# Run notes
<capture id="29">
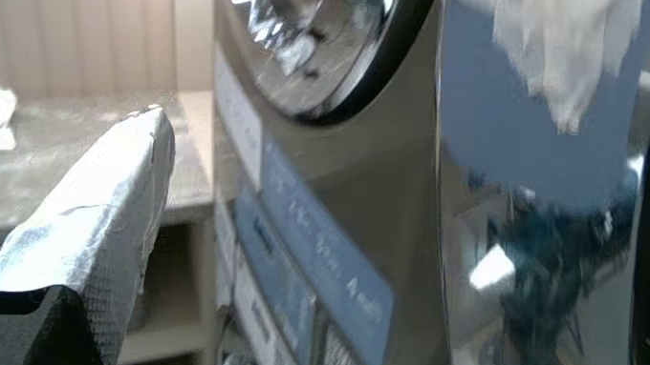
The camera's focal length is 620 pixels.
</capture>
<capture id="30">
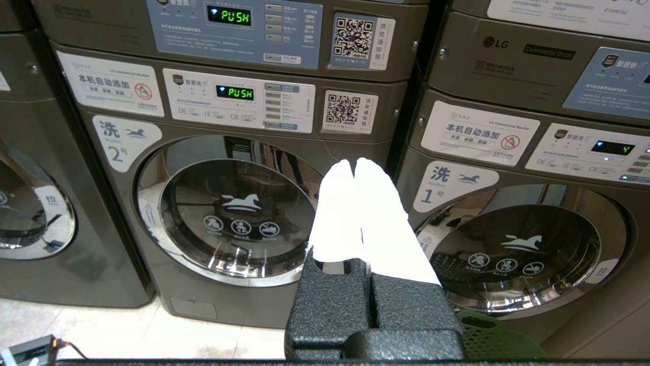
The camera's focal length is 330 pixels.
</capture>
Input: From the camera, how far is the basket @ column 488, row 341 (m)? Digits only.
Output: 1.06
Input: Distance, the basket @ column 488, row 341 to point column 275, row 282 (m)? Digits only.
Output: 0.70
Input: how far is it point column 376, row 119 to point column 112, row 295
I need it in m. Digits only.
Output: 1.12
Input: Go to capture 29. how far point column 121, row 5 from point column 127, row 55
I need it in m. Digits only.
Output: 0.12
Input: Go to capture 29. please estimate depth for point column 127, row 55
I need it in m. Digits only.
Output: 1.49
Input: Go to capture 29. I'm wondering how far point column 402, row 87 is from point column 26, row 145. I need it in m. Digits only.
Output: 1.11
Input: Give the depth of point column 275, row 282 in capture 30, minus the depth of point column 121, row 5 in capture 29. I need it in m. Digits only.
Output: -0.42
